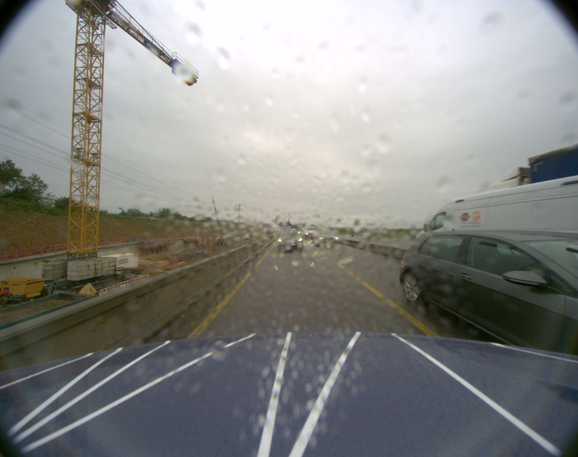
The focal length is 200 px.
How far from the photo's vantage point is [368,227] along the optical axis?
5959cm

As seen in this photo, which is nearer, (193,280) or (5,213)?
(193,280)

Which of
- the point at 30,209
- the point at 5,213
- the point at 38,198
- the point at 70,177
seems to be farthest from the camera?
the point at 38,198

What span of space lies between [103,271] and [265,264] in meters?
24.3

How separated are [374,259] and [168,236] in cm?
5831

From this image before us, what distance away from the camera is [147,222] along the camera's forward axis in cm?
6221

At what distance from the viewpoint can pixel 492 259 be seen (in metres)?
2.54

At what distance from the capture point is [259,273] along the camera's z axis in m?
7.76

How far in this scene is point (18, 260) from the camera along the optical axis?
24846mm

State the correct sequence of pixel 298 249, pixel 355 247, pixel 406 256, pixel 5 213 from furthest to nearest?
pixel 5 213 → pixel 355 247 → pixel 298 249 → pixel 406 256

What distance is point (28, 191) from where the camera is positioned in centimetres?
4498

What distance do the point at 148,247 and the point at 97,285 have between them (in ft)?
79.6

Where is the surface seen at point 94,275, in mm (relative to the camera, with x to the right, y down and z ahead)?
(-21168, 4820, 21923)

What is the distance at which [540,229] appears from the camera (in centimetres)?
481

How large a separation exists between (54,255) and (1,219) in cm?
1138

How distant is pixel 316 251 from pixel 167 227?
6873cm

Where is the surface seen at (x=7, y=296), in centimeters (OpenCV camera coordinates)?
(-1986, 463, 1427)

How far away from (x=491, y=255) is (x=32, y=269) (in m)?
43.4

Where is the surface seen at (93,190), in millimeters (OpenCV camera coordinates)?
(-22453, -4640, 23219)

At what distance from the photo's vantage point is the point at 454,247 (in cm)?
311

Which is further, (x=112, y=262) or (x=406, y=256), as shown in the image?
(x=112, y=262)

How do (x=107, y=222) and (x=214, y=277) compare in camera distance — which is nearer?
(x=214, y=277)

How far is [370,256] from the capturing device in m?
11.5
